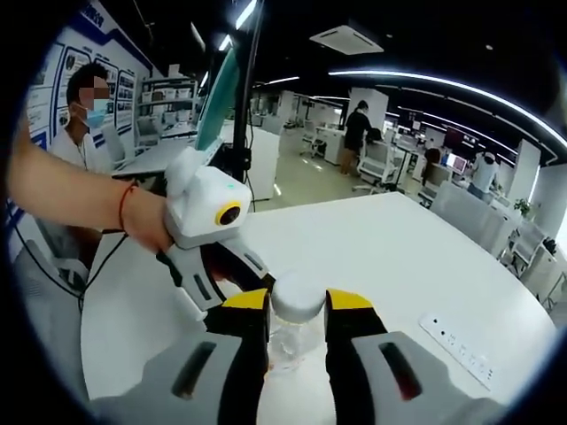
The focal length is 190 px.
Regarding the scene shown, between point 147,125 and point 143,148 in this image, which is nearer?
point 143,148

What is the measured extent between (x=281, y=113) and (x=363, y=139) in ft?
10.34

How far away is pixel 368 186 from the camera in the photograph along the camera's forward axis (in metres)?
3.10

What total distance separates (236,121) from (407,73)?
170.94 inches

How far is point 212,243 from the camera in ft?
0.57

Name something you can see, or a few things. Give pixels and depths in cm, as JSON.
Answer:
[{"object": "white cap", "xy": [298, 300], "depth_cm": 9.8}]

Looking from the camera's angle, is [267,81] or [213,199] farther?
[267,81]

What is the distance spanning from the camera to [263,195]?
2151 millimetres

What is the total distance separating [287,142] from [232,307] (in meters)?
5.03

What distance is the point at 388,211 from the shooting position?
63.1 cm

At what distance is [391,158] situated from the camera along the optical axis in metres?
2.41

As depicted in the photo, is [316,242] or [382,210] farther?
[382,210]

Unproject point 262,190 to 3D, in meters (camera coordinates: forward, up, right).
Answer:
(2.114, 0.173, -0.356)

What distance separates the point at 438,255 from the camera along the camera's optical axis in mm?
420

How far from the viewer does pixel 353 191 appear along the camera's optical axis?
2.92 metres

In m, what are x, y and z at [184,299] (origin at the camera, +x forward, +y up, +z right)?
(0.111, -0.071, -0.083)

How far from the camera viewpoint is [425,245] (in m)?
0.46

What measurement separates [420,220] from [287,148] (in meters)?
4.45
